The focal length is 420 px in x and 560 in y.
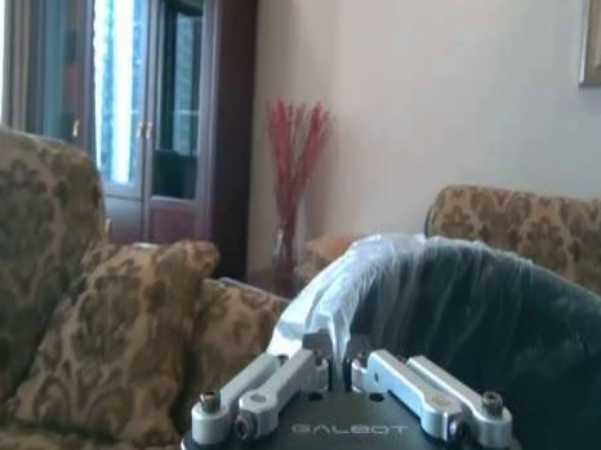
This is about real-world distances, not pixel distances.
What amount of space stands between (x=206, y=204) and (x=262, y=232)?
445 millimetres

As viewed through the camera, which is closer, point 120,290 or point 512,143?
point 120,290

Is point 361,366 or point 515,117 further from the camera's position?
point 515,117

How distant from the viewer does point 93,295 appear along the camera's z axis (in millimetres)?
1075

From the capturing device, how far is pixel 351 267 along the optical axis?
227 mm

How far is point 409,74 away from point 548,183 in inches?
32.29

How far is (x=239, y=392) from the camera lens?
0.14 m

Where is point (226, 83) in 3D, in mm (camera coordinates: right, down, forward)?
(-415, -602, 2342)

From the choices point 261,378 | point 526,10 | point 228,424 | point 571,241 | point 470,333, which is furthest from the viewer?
point 526,10

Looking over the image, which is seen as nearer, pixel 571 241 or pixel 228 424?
pixel 228 424

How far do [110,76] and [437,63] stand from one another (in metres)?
1.97

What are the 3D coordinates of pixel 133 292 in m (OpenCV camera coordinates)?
(-0.412, 0.122, 1.050)

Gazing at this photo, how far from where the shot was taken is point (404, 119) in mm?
2273

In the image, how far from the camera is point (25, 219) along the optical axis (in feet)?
3.66

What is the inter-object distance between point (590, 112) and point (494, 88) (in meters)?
0.44

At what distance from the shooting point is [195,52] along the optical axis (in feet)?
7.69

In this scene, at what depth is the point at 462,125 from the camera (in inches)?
84.81

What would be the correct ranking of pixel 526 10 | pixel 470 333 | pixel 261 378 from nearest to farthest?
pixel 261 378 → pixel 470 333 → pixel 526 10

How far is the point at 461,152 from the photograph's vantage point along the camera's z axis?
216.0 centimetres

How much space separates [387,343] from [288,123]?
2143 mm

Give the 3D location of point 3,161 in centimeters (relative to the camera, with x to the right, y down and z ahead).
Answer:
(-76.6, -12.3, 109.4)

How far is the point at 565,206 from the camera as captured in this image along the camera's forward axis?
175.3cm

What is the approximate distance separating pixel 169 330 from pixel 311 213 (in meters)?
1.55
